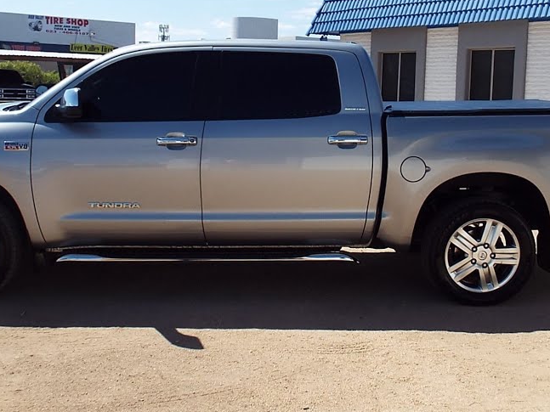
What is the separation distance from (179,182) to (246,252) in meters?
0.71

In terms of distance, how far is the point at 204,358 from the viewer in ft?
15.7

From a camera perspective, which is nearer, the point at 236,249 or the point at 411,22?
the point at 236,249

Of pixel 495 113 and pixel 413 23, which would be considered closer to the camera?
pixel 495 113

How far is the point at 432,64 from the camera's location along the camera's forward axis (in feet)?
71.2

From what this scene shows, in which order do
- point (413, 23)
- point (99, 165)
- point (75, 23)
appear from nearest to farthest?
1. point (99, 165)
2. point (413, 23)
3. point (75, 23)

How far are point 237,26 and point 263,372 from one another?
62.7ft

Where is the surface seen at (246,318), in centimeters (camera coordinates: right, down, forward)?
(-21, 80, 565)

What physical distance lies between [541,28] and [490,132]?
593 inches

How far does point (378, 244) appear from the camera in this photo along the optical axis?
6.14 meters

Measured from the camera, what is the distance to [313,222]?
5.93 meters

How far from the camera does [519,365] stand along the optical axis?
15.7ft

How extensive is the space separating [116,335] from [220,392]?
1.21m

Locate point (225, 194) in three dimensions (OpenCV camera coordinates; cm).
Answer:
(-37, -8, 588)

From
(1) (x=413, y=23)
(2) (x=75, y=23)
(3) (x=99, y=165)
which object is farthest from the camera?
(2) (x=75, y=23)

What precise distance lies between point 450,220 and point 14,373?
322cm

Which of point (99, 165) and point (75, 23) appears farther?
point (75, 23)

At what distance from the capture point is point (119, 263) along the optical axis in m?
7.43

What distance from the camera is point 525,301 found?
245 inches

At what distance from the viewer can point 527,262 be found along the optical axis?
19.6 ft

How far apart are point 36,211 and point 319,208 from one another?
6.89 feet

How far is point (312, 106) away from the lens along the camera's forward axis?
6.02 m

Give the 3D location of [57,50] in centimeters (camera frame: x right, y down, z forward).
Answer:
(-1712, -1223, 6176)
